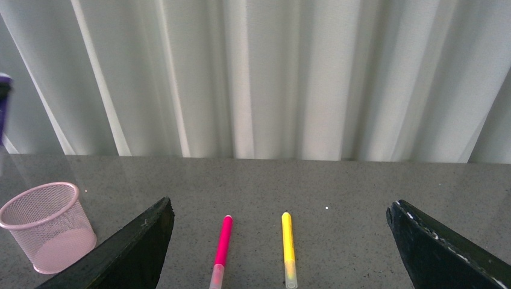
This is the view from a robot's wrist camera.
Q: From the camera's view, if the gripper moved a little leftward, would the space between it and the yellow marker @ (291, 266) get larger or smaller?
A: larger
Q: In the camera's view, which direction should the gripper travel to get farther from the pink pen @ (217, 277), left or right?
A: right
